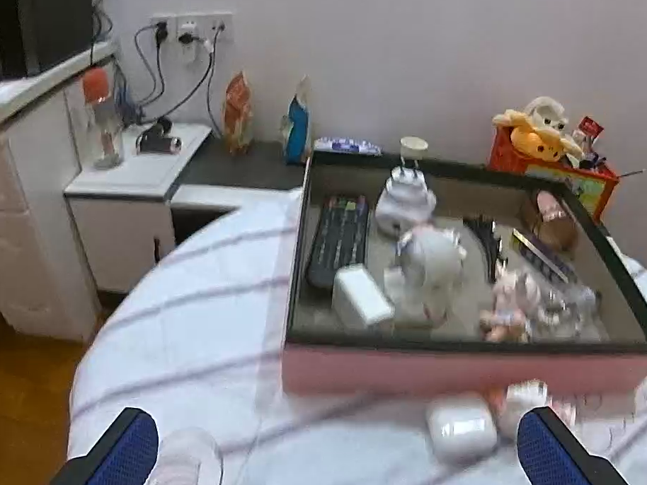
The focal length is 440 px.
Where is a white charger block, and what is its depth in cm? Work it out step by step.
Position in the image: (362, 303)
Edge pixels: (337, 316), (380, 288)
Apparent span = sqrt((380 - 337)**2 + (316 - 288)**2) = 51 px
Physical span ~ 3.5 cm
Depth = focal length * physical span / apparent span = 440 * 3.5 / 51 = 30.2 cm
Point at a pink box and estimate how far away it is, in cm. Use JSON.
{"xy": [326, 358], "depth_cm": 25.4}
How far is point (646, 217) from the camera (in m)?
1.319
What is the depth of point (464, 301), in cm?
34.9
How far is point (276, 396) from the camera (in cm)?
27.2
